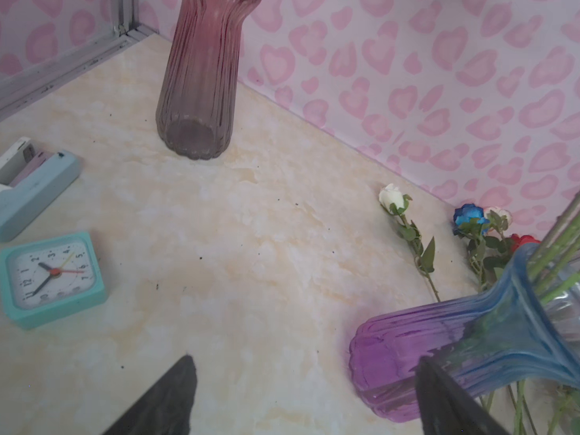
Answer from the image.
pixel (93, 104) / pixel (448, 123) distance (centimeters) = 63.5
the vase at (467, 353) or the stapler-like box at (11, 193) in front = vase
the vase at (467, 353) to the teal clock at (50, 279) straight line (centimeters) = 34.9
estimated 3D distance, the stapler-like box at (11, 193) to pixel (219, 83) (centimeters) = 22.8
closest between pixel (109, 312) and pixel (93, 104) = pixel (109, 312)
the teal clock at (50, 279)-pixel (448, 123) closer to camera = teal clock at (50, 279)
